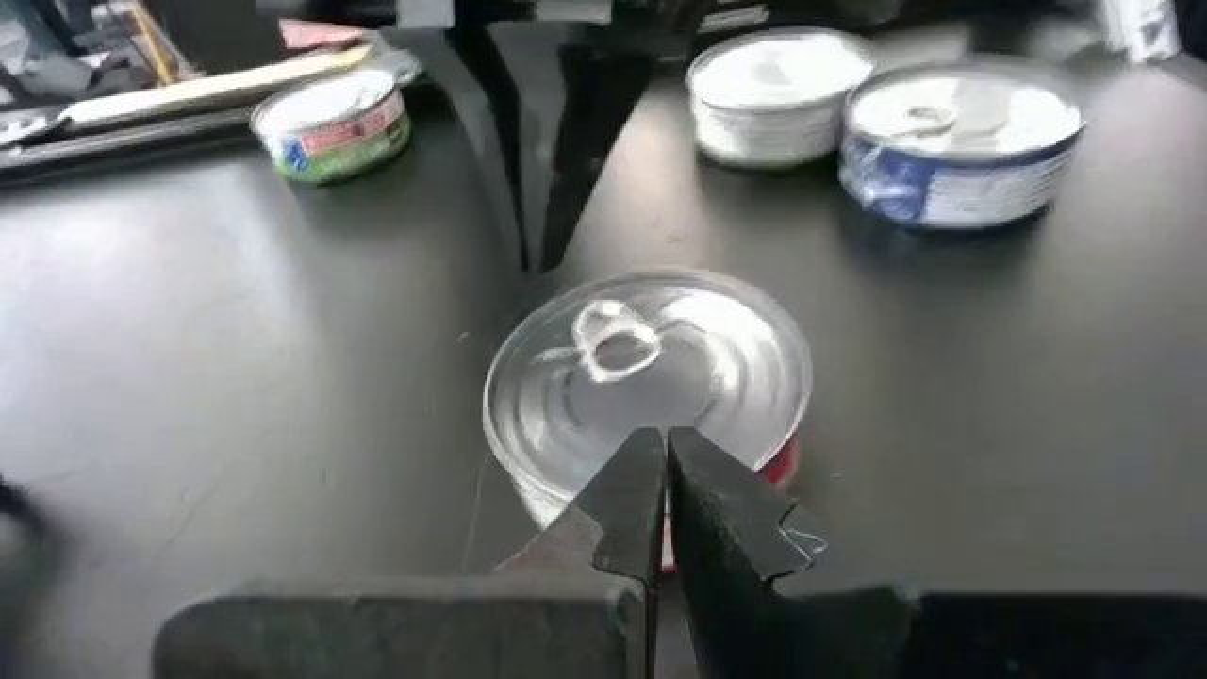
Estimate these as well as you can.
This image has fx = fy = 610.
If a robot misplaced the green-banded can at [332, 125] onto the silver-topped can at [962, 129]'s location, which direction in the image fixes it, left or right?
left

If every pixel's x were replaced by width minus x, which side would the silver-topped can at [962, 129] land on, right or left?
left

